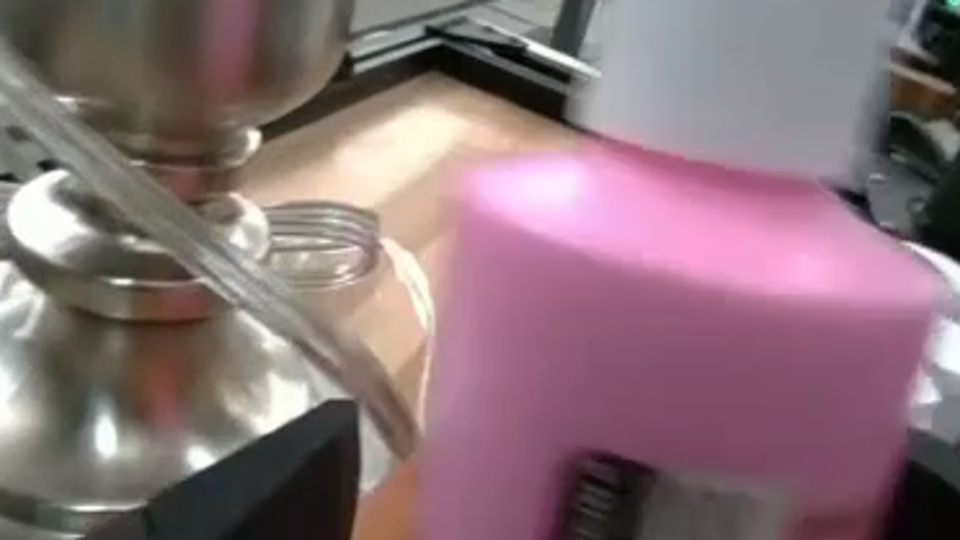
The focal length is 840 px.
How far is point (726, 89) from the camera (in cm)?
7.6
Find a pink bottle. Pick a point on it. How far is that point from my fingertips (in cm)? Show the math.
Where the fingertips would meet: at (601, 459), depth ≈ 11.0 cm
Pink bottle: at (687, 316), depth ≈ 6.8 cm
Ahead = object depth - fingertip depth = 6.8 - 11.0 = -4.2 cm
Right of the fingertips ≈ 0.3 cm
Down from the fingertips ≈ -1.9 cm
Distance = sqrt(ahead^2 + right^2 + down^2) = sqrt((-4.2)^2 + 0.3^2 + (-1.9)^2) = 4.6 cm
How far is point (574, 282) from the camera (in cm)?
7.0
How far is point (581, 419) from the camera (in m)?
0.07
